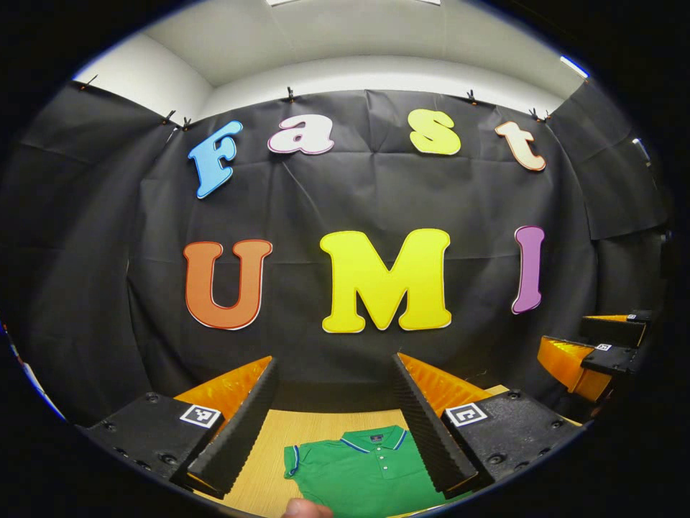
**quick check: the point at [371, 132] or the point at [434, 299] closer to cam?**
The point at [434, 299].

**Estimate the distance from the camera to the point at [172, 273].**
56.1 centimeters.

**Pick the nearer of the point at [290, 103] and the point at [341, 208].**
The point at [341, 208].

